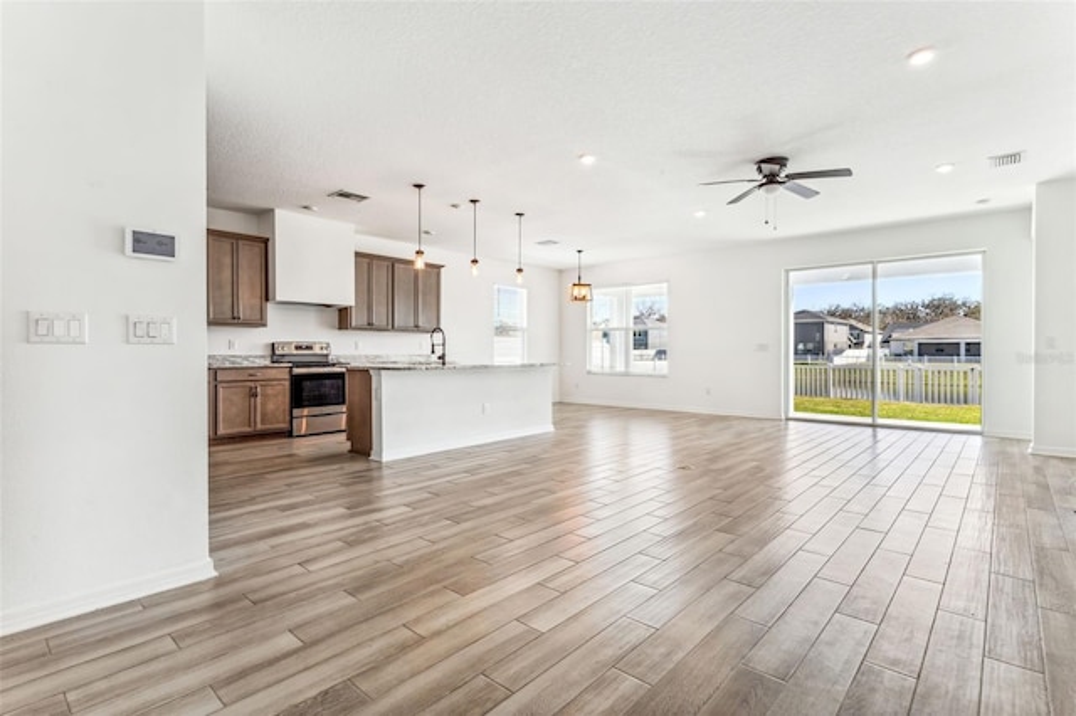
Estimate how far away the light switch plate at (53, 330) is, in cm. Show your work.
Edge pixels: (27, 327), (87, 328)
True size: about 24.8 cm
Apparent size = sqrt((87 - 27)^2 + (328 - 327)^2) = 60 px
Focal length: about 520 px
Depth = focal length * true size / apparent size = 520 * 24.8 / 60 = 214.9 cm
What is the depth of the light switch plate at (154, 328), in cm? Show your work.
Edge pixels: (127, 330), (175, 330)
True size: about 21.9 cm
Apparent size = 175 - 127 = 48 px
Depth = focal length * true size / apparent size = 520 * 21.9 / 48 = 237.2 cm
